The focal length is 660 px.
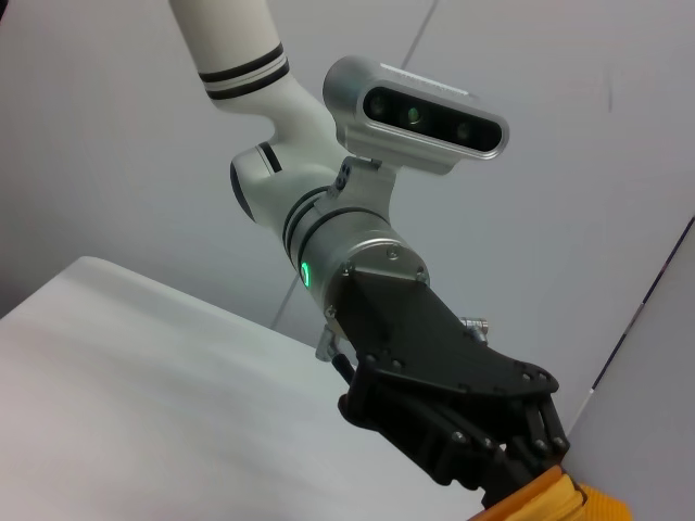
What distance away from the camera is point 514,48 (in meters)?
0.735

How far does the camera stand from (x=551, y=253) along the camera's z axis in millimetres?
825

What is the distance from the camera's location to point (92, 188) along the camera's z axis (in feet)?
2.400

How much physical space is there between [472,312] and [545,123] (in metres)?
0.247

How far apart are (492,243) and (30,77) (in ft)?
1.794

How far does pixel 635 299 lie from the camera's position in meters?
0.860

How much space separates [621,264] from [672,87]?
0.721ft

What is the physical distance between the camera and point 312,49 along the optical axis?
711 millimetres

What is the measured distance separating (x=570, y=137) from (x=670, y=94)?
0.124 metres

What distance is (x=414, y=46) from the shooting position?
721 mm

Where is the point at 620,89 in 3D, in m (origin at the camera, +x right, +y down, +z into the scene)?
(0.306, -0.199, 0.764)

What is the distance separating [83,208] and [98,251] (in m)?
0.051

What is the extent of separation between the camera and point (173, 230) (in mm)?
756

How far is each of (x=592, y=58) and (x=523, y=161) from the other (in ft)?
0.439

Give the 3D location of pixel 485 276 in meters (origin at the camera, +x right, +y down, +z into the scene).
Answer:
(0.164, 0.018, 0.825)

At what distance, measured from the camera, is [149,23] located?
2.235 feet

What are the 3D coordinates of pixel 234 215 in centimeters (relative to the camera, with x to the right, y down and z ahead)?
(-13.9, -5.4, 75.5)

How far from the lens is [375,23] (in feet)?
2.330
